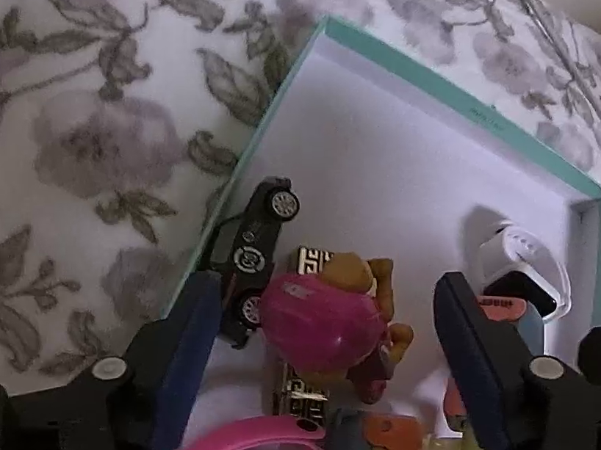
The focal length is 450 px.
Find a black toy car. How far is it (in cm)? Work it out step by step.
Position in the image: (242, 249)
Edges: (208, 244), (273, 267)
Size in the image = √((273 − 208)² + (267 − 244)²) = 69 px
Real size ≈ 2.7 cm
Distance from the camera = focal length × real size / size in the image = 450 × 2.7 / 69 = 17.6 cm
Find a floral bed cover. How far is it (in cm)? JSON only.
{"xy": [17, 37], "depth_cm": 20.0}
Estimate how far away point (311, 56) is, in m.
0.26
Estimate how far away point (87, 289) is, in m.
0.17
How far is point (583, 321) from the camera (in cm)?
24.2
